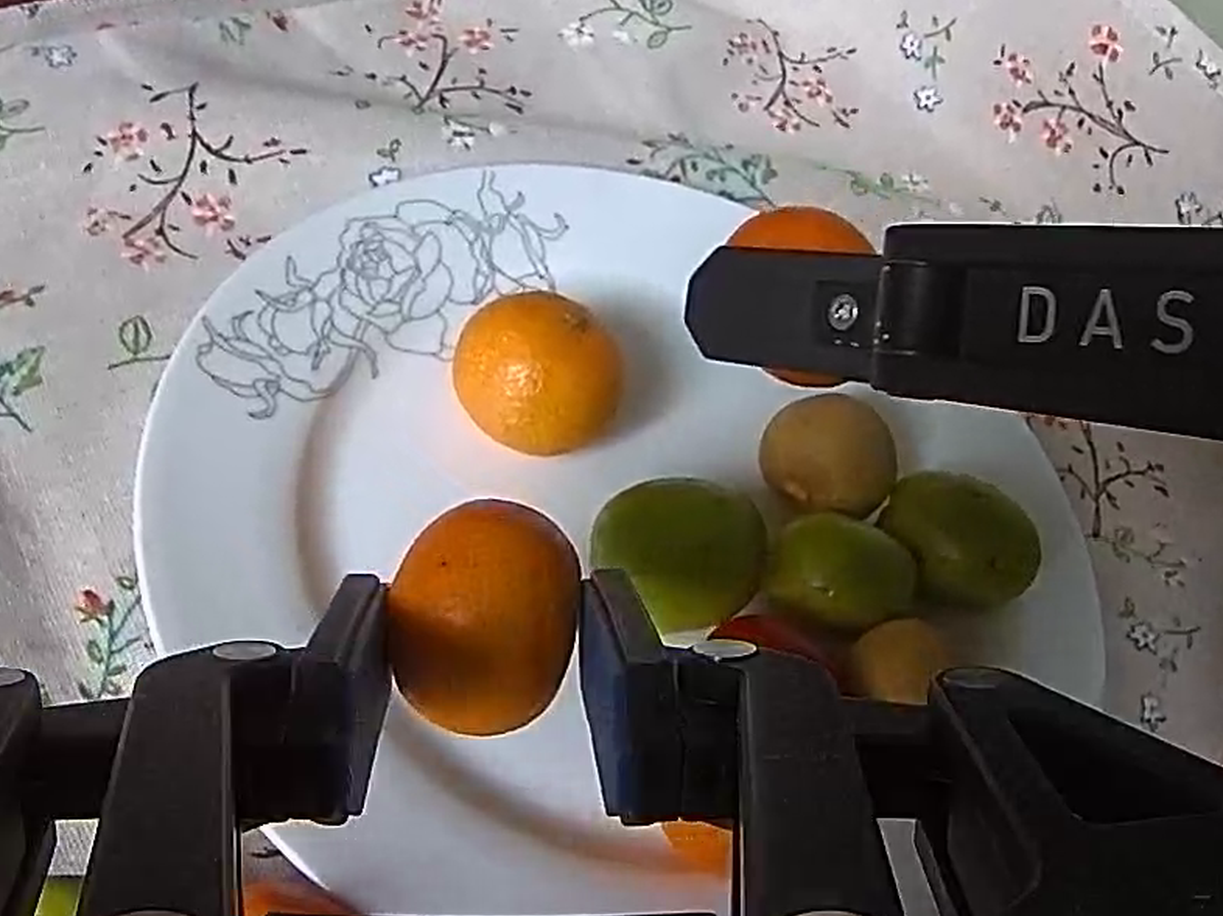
In the image, the white plate at (305,430) is, relative to the orange at (539,366), on the left.
The vertical direction in the picture that takes the orange at (539,366) to the green fruit at (979,549) is down.
The orange at (539,366), as compared with the green fruit at (979,549), is found further to the left in the image.
